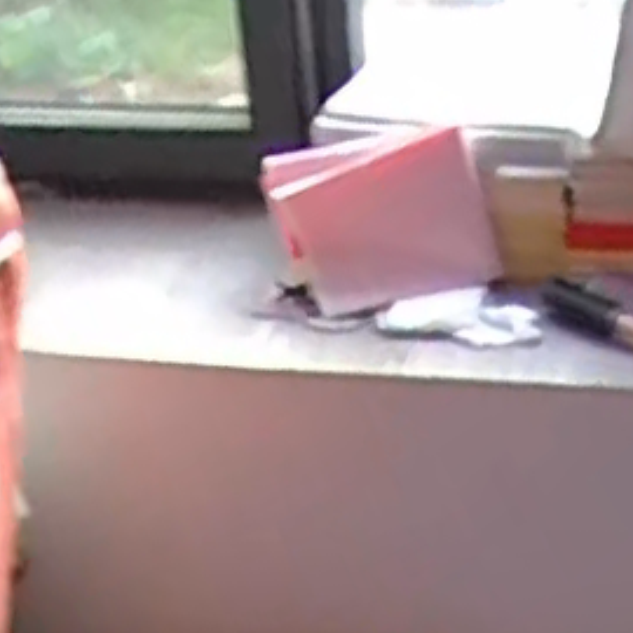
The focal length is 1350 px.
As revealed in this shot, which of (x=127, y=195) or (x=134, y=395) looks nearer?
(x=134, y=395)

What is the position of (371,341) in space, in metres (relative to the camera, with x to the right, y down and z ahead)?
(0.064, 0.029, 1.565)

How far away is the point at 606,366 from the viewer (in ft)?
4.679

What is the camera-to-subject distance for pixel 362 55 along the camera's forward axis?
2.060 meters

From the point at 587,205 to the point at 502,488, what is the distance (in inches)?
15.23

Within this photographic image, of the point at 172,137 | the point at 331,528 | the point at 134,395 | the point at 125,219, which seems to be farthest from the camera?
the point at 172,137

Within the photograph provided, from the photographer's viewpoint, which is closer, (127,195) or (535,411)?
(535,411)

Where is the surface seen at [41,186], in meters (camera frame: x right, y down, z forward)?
(-0.365, -0.173, 1.829)

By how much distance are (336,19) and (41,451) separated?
87.2 cm

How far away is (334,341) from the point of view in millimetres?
1578

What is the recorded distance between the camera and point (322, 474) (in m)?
1.625

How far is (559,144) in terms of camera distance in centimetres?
161.1

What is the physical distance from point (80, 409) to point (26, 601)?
0.794 feet

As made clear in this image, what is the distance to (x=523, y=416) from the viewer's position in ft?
5.654

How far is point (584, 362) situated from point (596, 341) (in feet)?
0.109

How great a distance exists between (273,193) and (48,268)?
284mm

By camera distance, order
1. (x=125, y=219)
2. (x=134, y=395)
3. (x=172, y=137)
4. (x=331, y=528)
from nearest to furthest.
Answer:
1. (x=134, y=395)
2. (x=331, y=528)
3. (x=125, y=219)
4. (x=172, y=137)

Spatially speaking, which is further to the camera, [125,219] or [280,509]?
[125,219]

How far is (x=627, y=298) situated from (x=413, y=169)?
0.305 metres

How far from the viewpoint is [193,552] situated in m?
1.586

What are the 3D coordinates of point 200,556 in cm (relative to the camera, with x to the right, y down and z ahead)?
(-13.5, 28.1, 159.2)

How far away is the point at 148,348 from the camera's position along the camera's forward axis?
5.283 ft

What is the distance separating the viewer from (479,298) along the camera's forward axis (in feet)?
5.158
